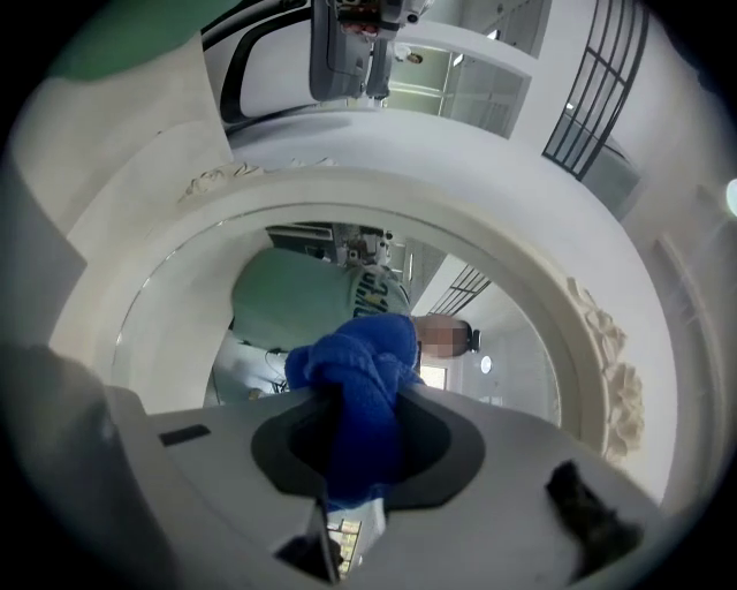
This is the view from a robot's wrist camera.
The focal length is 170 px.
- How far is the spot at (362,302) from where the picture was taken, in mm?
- 632 millimeters
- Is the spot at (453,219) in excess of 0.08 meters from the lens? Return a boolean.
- true
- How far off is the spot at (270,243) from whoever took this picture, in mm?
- 701 millimeters
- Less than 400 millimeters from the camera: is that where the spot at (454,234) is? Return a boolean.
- true
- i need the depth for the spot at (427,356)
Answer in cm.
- 65 centimeters
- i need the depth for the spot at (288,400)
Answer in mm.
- 71 millimeters
